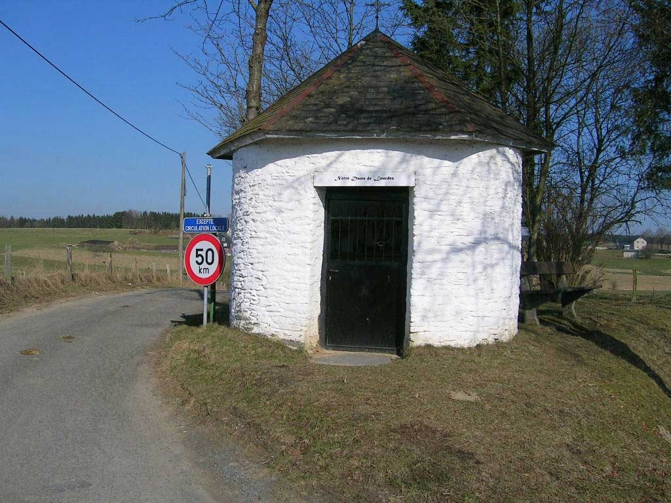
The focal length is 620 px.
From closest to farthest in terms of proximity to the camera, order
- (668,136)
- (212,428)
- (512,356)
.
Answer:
(212,428)
(512,356)
(668,136)

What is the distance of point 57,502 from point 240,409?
2.09m

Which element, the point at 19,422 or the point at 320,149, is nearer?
the point at 19,422

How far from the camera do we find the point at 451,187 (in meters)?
8.33

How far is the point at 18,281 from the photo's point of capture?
53.1 feet

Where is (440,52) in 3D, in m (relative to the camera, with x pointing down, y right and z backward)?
(-5.04, 2.66, -15.61)

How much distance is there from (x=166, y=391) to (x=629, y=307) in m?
11.4

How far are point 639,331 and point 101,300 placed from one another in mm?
12555

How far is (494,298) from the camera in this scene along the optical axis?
8656 millimetres

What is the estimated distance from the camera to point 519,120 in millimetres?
14273

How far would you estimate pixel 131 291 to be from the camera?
62.7ft

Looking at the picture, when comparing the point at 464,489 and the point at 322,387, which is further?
the point at 322,387

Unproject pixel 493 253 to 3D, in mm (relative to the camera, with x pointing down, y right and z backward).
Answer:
(32, 2210, -8625)

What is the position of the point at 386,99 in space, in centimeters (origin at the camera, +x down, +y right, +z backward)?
(-215, 72, -877)

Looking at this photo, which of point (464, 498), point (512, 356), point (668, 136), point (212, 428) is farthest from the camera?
point (668, 136)

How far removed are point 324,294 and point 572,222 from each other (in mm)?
8258

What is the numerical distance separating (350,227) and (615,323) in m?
6.10

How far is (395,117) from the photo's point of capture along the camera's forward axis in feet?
27.3

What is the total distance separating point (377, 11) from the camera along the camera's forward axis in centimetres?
1076

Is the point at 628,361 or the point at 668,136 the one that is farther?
the point at 668,136

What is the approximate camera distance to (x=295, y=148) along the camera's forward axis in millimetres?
8570

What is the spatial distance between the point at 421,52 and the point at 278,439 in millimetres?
12800

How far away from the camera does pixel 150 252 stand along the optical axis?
4969cm
